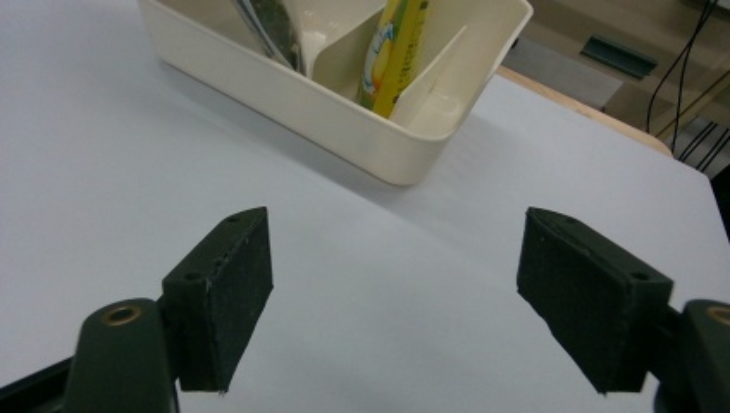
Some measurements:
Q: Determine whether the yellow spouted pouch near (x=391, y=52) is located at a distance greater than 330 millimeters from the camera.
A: no
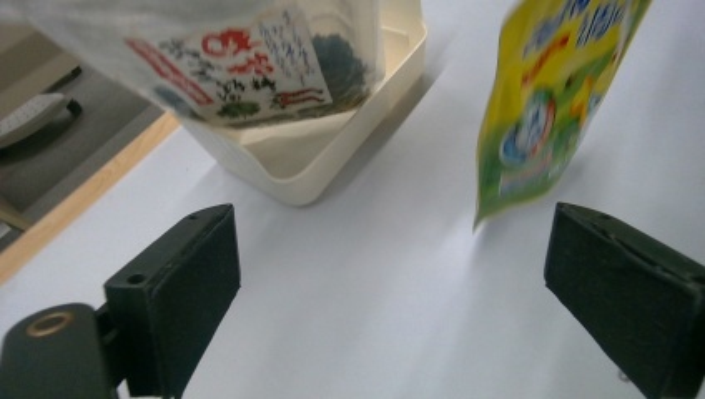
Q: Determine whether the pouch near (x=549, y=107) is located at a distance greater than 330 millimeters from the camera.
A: no
